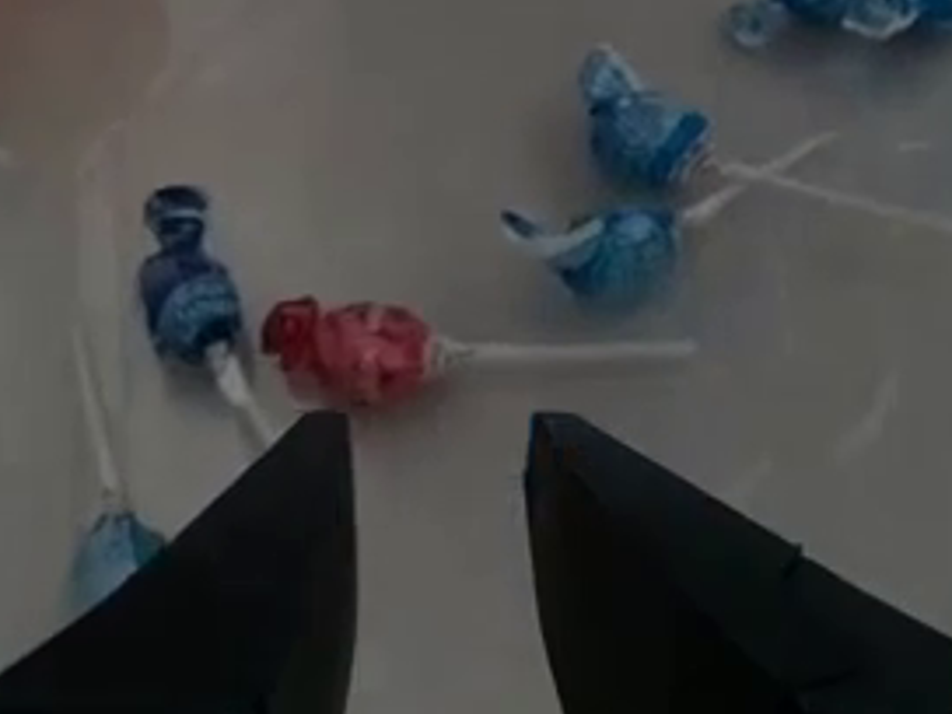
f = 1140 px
**Question:** If this photo were mirrored horizontally, which would appear on the left, the blue lollipop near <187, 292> or the small blue-wrapped candy near <649, 131>?
**Answer:** the small blue-wrapped candy

**Question:** To drag the small blue-wrapped candy near <649, 131> away from the blue lollipop, should I pull it rightward in the picture?
**Answer:** yes

